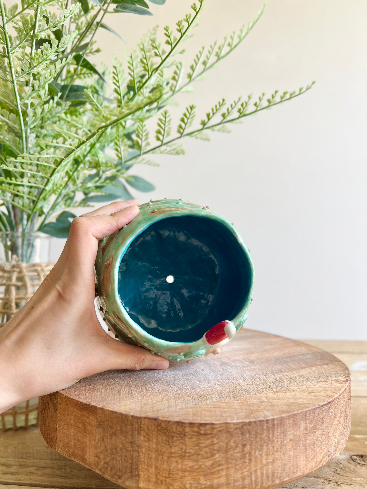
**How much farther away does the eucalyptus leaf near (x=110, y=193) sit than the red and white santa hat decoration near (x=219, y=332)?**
138 mm

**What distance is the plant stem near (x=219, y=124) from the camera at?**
454 mm

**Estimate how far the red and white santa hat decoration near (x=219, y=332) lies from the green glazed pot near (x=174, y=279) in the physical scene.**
77 mm

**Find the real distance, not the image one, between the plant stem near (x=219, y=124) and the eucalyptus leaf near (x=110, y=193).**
123 mm

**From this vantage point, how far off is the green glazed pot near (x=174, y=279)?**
440 mm

